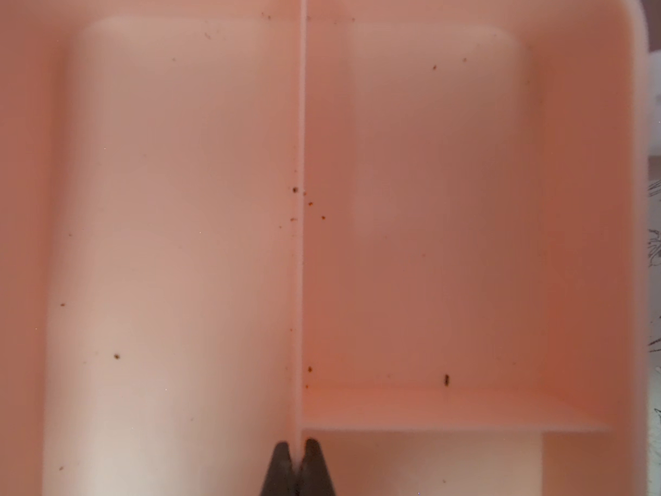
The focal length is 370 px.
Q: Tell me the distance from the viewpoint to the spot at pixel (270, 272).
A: ~107 mm
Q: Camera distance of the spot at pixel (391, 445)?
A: ~111 mm
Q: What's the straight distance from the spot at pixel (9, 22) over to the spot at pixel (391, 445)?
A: ~147 mm
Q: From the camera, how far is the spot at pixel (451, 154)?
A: ~110 mm
